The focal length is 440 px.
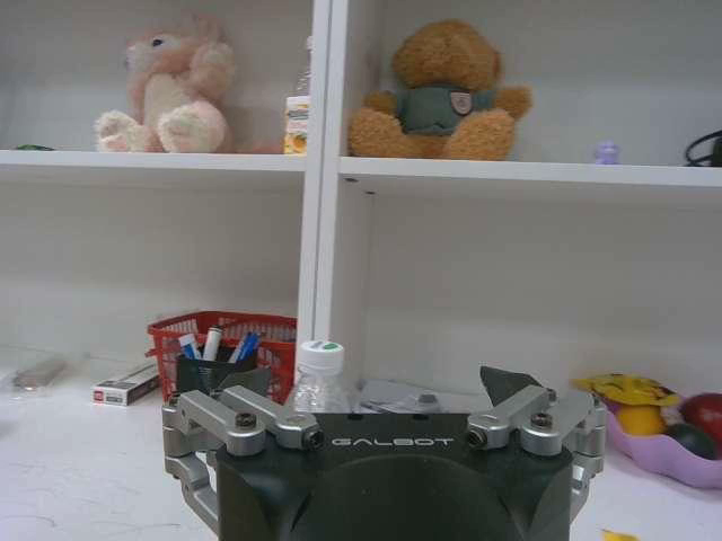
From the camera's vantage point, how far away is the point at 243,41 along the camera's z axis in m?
0.741

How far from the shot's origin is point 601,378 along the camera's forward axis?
0.609 m

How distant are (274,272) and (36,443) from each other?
394 millimetres

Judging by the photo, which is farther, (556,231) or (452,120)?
(556,231)

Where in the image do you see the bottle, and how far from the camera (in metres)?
(318, 375), 0.320 metres

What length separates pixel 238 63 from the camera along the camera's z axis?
74.5cm

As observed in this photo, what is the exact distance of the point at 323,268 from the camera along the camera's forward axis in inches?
19.51

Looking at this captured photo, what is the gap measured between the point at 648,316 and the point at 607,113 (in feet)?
1.001

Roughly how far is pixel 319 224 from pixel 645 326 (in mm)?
511

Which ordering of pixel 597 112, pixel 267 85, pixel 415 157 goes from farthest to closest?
1. pixel 267 85
2. pixel 597 112
3. pixel 415 157

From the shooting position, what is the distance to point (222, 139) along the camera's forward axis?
0.608 meters

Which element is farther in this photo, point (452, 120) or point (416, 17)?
point (416, 17)

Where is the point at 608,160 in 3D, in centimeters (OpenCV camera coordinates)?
(28.9, -13.0, 50.1)

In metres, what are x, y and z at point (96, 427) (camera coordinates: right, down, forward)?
(-0.329, 0.195, 0.555)

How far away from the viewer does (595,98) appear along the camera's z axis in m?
0.644

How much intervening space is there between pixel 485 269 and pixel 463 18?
387 mm

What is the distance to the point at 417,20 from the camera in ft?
2.239

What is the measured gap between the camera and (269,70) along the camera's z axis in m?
0.735
